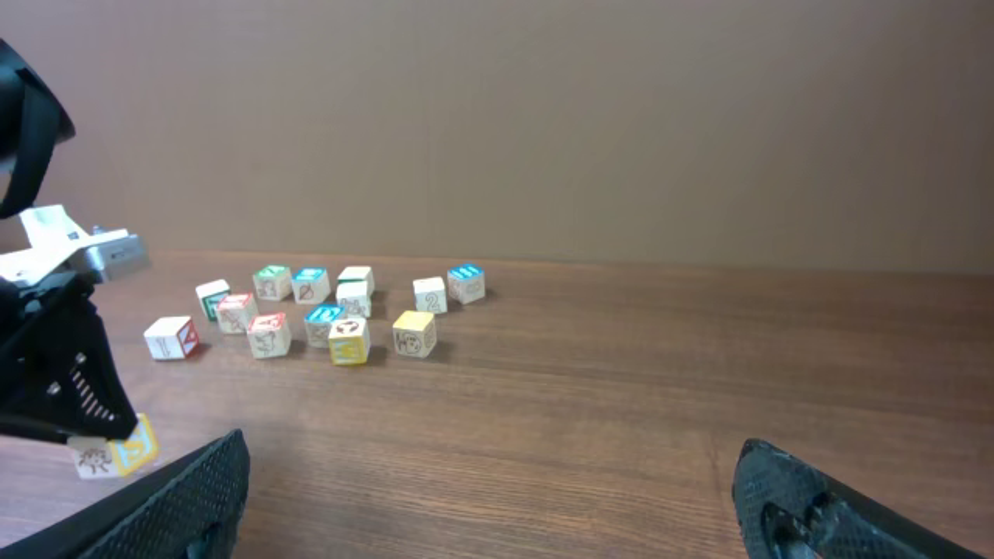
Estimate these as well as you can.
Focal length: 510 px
**Must the jaws be moved left so they line up with the cat cube at <415, 336>?
Options: No | Yes**
Yes

**Tell me whether the jaws would still fall short of the cat cube at <415, 336> once pushed 600 millimetres along their axis.
Options: No | Yes**
No

